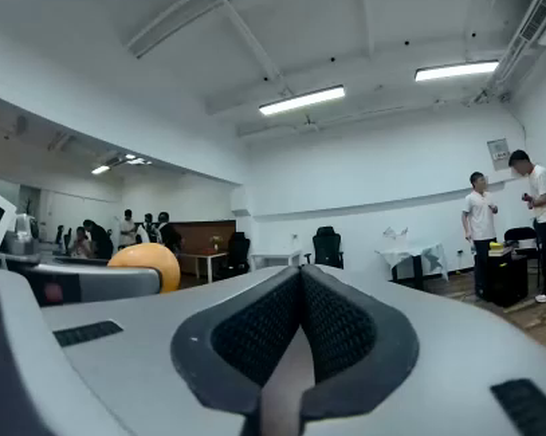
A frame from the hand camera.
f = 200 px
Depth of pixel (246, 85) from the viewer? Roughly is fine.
It's about 3.1 m away.
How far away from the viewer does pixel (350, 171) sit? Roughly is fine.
Pixel (350, 171) sits about 3.8 m away.
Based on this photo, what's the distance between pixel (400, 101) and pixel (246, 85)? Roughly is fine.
That's roughly 3.0 m.
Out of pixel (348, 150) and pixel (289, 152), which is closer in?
Pixel (348, 150) is closer.
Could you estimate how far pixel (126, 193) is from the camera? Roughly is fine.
Looks like 7.2 m.
